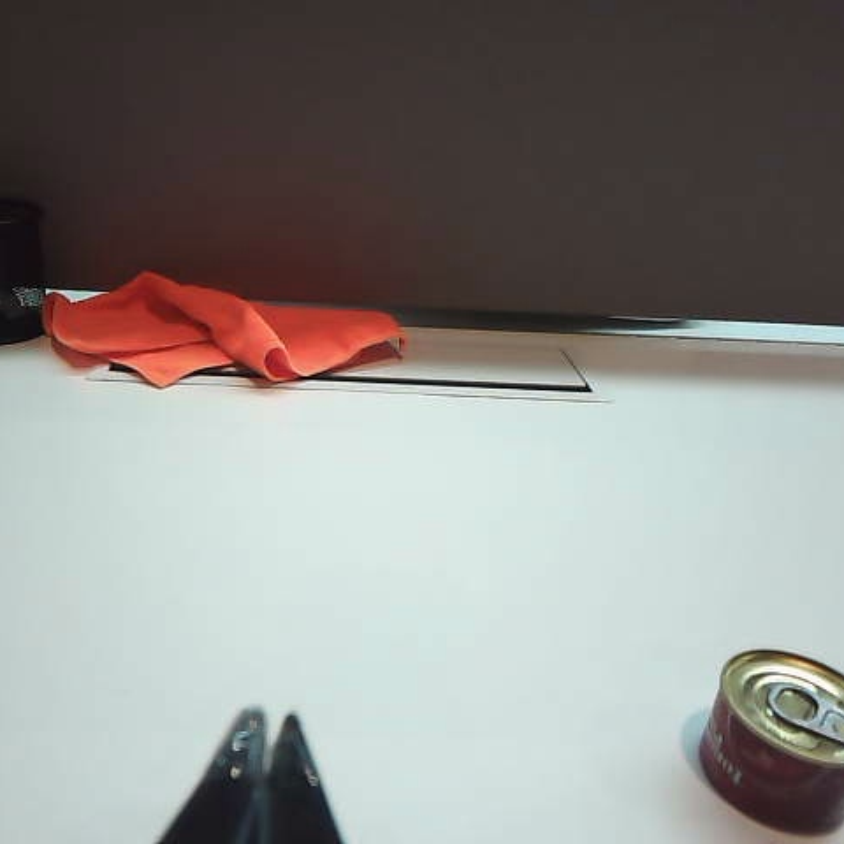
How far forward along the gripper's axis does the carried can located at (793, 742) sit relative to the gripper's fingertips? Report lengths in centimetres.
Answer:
about 11.9 centimetres
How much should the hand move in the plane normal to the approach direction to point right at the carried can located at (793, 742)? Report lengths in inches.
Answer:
6.2 inches to the right, then 5.7 inches down
